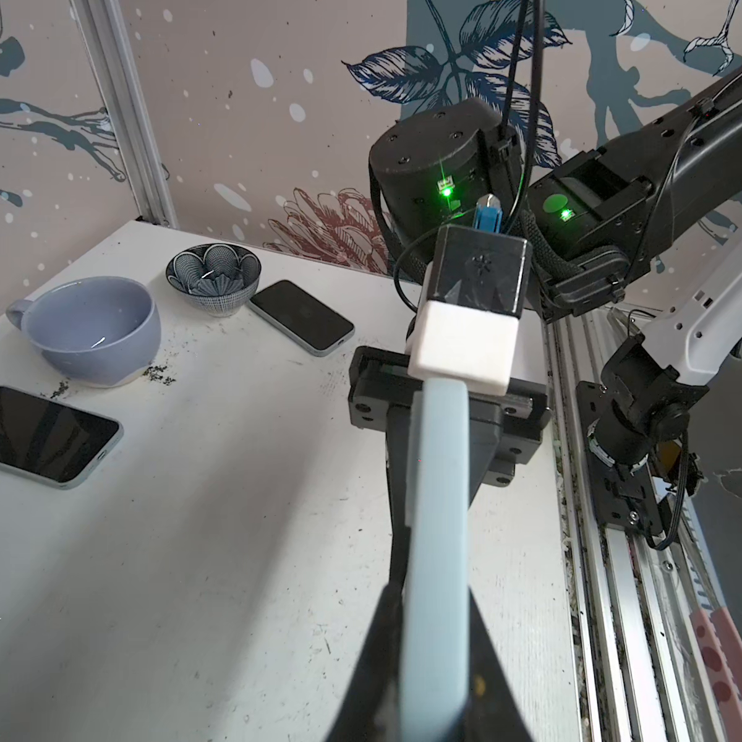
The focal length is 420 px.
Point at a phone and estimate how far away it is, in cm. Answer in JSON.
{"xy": [15, 431], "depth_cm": 41.0}
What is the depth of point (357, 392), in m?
0.197
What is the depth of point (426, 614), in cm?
6.6
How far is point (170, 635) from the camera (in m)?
0.326
